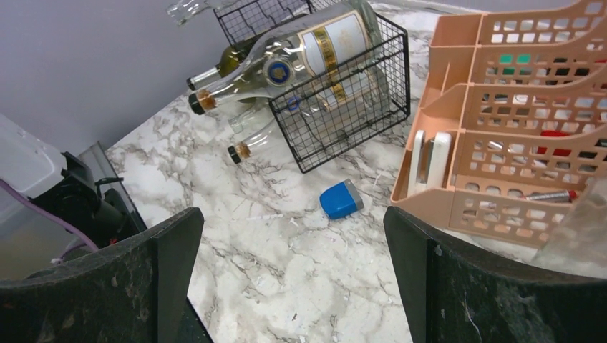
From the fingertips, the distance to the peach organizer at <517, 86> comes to 35.6 centimetres.
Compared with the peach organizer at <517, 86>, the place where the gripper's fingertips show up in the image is lower.
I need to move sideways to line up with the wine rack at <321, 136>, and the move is 3.0 centimetres to the right.
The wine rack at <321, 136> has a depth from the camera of 46.0 centimetres.
